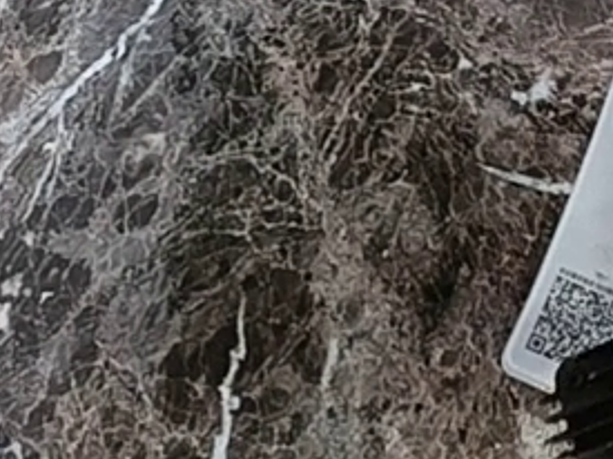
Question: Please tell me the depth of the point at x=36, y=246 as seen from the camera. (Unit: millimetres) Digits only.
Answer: 288

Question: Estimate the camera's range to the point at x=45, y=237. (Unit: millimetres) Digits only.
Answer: 289

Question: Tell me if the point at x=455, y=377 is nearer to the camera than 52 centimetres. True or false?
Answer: True.

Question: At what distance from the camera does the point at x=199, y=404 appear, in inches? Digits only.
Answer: 10

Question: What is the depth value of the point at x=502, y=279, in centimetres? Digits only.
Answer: 26

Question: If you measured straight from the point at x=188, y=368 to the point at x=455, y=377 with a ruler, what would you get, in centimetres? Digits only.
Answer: 9

